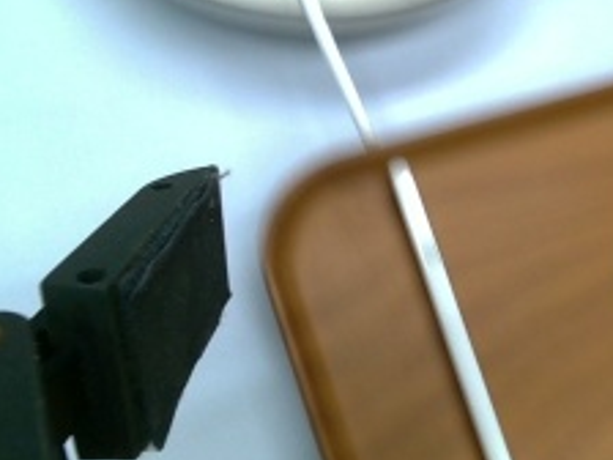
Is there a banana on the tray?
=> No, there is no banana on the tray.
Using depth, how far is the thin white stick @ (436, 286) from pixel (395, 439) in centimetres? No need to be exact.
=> 4 centimetres.
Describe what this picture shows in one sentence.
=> A thin, pale stick lies across the edge of a brown tray on a white surface, with a black gripper finger at the left and part of a round, pale object at the top.
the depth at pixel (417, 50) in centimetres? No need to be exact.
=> 21 centimetres.
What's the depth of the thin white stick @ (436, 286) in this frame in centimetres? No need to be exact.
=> 17 centimetres.
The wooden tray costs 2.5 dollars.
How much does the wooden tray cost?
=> 2.5 dollars
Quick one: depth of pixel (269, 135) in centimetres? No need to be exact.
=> 20 centimetres.
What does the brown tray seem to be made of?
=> Wood, or something wood-like
